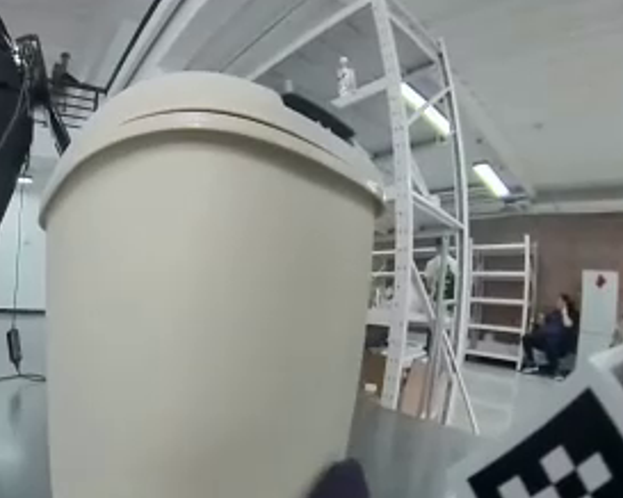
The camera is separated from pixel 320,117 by 0.204 metres.
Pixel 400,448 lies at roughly 0.762 metres from the camera.
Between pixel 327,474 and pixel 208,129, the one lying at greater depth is pixel 327,474.
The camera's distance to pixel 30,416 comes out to 0.558 metres.
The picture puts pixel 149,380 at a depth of 0.143 metres.
